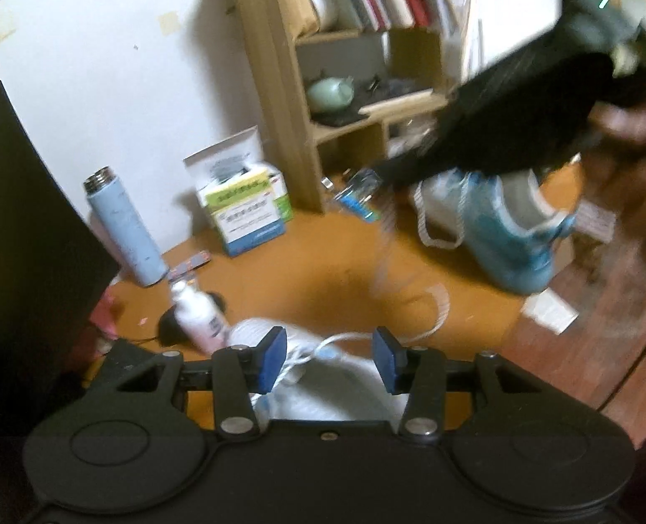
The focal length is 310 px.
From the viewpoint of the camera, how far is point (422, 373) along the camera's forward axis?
0.083 metres

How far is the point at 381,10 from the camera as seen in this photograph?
0.358 m

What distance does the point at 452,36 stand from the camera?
1.513 feet

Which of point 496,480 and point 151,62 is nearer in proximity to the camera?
point 496,480

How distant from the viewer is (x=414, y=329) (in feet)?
1.102

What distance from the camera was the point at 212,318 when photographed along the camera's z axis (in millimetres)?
325

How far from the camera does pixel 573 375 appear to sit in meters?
0.863

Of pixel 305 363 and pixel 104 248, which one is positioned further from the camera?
pixel 104 248

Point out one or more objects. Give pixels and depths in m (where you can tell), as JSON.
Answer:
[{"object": "white lotion bottle", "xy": [198, 322], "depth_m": 0.313}, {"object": "blue shoe", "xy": [507, 226], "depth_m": 0.297}, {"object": "white shoe", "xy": [328, 393]}, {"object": "orange desk", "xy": [311, 259], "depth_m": 0.457}]

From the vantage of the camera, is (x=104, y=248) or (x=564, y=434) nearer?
(x=564, y=434)

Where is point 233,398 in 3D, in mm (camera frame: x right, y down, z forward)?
(-23, 34, 71)

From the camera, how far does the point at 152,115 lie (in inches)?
17.33

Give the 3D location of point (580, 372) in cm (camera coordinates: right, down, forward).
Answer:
(101.3, 44.0, 85.8)

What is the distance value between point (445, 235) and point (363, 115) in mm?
244

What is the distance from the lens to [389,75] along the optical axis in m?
0.641

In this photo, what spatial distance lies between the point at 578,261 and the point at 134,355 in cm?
177.5

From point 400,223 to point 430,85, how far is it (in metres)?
0.354

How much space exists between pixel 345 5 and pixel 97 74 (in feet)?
1.359
